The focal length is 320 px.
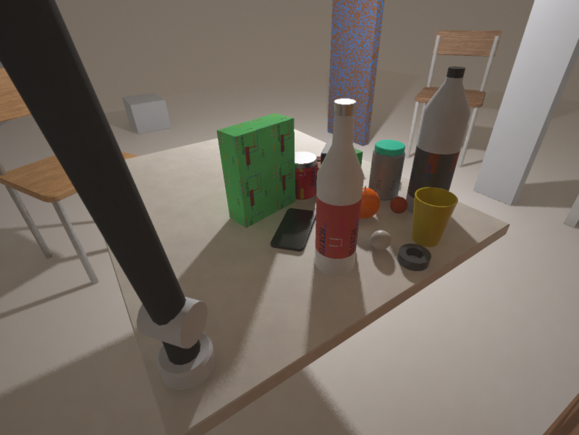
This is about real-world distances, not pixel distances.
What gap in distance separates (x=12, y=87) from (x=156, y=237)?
5.061 ft

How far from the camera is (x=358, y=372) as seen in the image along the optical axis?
3.545 feet

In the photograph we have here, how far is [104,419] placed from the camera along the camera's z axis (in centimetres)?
97.6

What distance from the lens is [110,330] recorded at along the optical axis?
1.248m

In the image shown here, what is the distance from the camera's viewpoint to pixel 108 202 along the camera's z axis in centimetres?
26.1

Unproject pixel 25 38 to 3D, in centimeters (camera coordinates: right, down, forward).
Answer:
(-15.2, -10.3, 18.6)

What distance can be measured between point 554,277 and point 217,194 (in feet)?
4.944

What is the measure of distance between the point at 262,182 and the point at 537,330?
1203mm

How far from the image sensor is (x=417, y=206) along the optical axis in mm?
626

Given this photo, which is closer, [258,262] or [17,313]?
[258,262]

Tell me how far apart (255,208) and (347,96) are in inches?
91.76

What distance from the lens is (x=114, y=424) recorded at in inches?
37.93

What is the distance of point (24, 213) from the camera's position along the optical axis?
58.21 inches

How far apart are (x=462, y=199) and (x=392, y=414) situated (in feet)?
4.820

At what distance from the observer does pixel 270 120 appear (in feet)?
2.277

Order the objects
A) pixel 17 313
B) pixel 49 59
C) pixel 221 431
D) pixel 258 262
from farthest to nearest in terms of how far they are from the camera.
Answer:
pixel 17 313 > pixel 221 431 > pixel 258 262 > pixel 49 59

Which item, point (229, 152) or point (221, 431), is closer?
point (229, 152)

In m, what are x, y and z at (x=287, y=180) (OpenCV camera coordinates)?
(-0.004, -0.089, 0.768)

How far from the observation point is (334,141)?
48.6 centimetres

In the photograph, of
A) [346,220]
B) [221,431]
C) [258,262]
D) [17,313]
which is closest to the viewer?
[346,220]

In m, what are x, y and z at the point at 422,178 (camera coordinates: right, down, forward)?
(0.291, -0.085, 0.707)

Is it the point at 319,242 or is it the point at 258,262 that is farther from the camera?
the point at 258,262

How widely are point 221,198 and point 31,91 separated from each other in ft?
2.115
